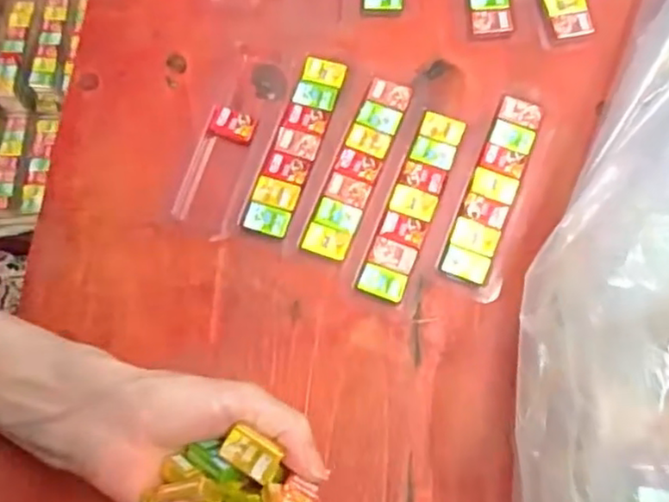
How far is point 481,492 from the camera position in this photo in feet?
1.10

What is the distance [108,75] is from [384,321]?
9.47 inches

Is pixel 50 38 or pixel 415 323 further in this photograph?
pixel 50 38

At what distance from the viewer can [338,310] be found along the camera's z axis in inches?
14.44

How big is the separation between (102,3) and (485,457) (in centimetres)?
38.2

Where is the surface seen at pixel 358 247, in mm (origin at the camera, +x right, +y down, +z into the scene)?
(14, -2, 371)

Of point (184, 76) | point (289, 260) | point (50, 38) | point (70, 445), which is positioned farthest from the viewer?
point (50, 38)

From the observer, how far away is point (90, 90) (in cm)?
42.4

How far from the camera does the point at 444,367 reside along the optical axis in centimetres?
35.7

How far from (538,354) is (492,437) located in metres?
0.08

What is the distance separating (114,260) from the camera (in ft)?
1.27

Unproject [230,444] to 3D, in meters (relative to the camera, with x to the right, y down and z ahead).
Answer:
(-0.046, 0.086, 0.288)

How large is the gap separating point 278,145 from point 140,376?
0.17m

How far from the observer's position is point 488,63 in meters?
0.41

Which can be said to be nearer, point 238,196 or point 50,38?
point 238,196

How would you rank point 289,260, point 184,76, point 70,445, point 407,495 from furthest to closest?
point 184,76 > point 289,260 > point 407,495 > point 70,445

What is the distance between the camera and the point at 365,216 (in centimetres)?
37.4

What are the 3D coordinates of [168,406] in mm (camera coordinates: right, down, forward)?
(-74, 69, 292)

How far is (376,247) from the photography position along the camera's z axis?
0.37 m

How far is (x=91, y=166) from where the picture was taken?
405mm

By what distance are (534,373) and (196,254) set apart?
0.20 metres

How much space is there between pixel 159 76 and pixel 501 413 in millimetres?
296

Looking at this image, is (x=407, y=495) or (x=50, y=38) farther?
(x=50, y=38)
